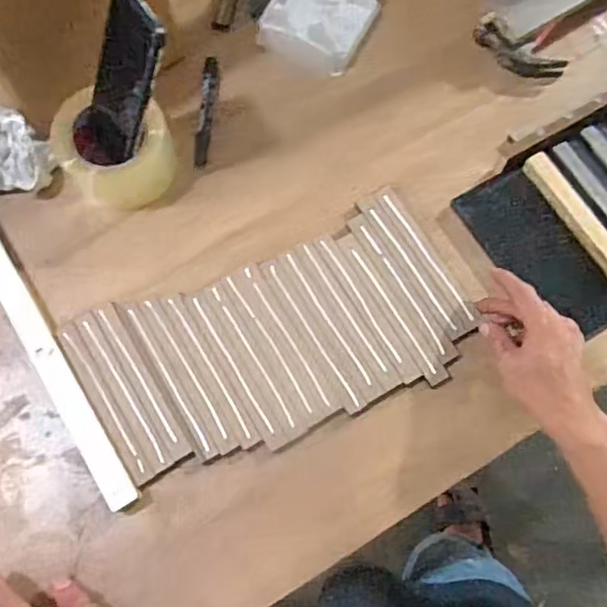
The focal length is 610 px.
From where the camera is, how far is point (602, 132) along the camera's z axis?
658 mm

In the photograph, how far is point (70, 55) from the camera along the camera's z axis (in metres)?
0.604

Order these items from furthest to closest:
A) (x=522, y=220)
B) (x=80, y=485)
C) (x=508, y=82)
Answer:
(x=508, y=82), (x=522, y=220), (x=80, y=485)

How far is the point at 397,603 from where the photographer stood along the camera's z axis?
1.667 ft

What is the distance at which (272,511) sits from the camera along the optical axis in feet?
1.790

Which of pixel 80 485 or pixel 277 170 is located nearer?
pixel 80 485

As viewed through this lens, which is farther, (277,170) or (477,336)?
(277,170)

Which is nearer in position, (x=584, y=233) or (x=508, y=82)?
(x=584, y=233)

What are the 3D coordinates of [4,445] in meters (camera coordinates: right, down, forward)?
(-0.284, 0.137, 0.581)

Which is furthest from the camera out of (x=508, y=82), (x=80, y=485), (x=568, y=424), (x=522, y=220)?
(x=508, y=82)

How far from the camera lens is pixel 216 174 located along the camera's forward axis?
683mm

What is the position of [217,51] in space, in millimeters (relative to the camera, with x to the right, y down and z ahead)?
(-95, -277, 710)

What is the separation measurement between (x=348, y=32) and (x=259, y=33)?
101 millimetres

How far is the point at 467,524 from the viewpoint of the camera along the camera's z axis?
1354mm

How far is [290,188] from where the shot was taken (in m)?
0.670

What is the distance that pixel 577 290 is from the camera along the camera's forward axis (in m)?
0.606

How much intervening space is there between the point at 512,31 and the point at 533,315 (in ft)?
1.120

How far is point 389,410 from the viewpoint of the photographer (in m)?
0.574

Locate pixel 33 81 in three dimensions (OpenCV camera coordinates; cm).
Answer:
(-25.7, -20.9, 61.0)

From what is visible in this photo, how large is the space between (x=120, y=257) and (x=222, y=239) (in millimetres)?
107

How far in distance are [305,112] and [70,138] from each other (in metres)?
0.247

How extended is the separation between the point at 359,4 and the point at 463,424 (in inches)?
19.30

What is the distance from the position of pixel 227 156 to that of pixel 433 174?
0.223m
